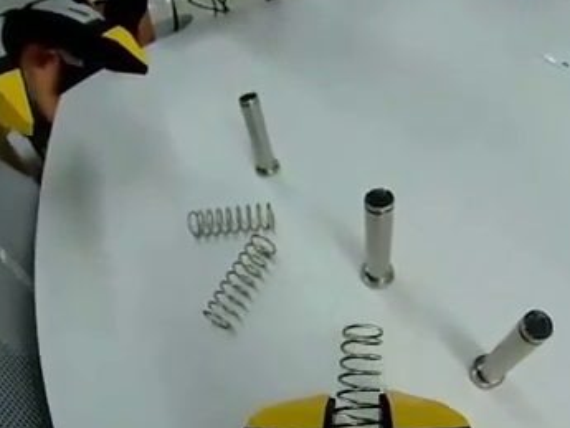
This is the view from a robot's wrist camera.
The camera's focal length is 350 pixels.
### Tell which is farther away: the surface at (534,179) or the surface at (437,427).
surface at (534,179)

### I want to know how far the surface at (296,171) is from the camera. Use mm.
233

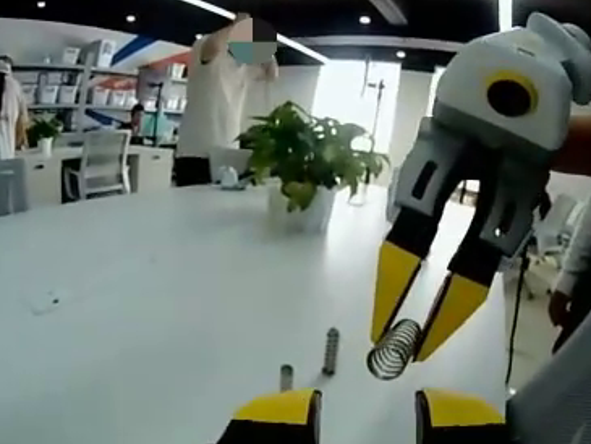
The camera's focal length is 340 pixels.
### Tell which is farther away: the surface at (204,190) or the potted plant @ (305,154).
surface at (204,190)

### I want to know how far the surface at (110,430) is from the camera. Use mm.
234

